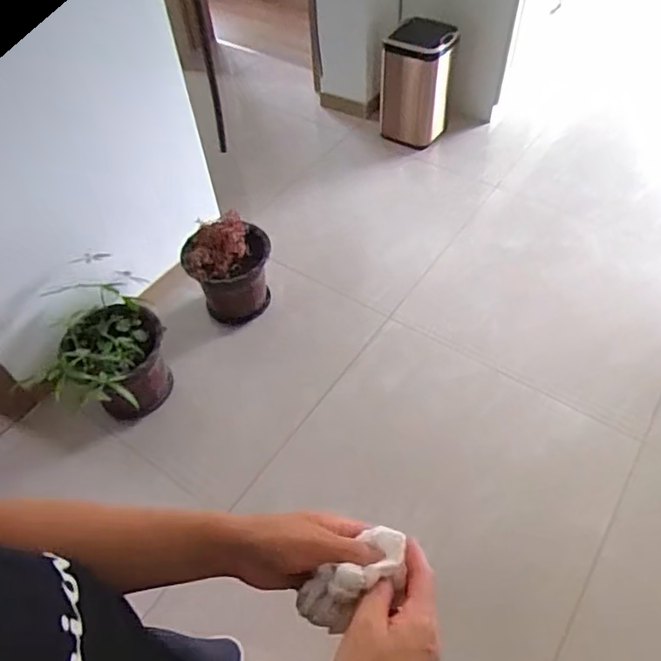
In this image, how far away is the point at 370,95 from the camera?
205.9 centimetres

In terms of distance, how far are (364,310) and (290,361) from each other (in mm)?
278

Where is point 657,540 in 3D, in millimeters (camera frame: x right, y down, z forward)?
(734, 470, 1246)

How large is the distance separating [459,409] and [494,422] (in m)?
0.099

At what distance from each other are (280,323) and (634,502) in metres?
1.026

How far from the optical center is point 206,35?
2453mm

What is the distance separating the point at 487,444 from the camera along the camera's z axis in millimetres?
1487

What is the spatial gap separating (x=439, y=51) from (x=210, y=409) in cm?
134.6

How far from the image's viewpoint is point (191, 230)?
61.35 inches

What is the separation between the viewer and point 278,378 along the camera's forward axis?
164.9 cm

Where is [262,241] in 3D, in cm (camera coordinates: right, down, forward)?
(-19.5, -25.4, 158.1)

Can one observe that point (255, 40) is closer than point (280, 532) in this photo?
No

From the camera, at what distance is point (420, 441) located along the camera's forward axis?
153.7 cm

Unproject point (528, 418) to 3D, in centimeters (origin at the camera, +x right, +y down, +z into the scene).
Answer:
(53.5, 23.7, 150.6)

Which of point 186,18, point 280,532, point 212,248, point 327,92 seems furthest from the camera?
point 186,18

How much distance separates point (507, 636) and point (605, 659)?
0.196 m

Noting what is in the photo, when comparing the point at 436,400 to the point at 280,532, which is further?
the point at 436,400

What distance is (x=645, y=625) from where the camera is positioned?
1.175 meters

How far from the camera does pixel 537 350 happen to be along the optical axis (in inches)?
64.31

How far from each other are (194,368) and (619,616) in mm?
1230

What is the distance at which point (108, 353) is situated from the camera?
4.371 ft

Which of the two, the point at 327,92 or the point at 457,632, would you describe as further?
the point at 327,92

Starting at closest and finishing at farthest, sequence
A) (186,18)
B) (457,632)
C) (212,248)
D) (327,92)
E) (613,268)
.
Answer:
(457,632) → (212,248) → (613,268) → (327,92) → (186,18)
